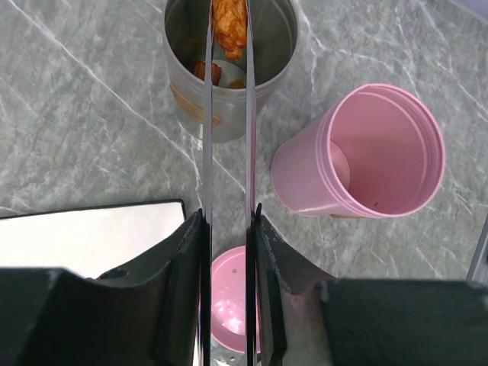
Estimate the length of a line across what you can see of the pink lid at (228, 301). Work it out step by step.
Actual span ≈ 10.1 cm
Opposite edges: (228, 251), (228, 348)
Apparent span = 348 − 251 = 97 px
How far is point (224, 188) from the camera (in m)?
0.362
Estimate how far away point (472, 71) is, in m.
0.444
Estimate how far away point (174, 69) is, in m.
0.220
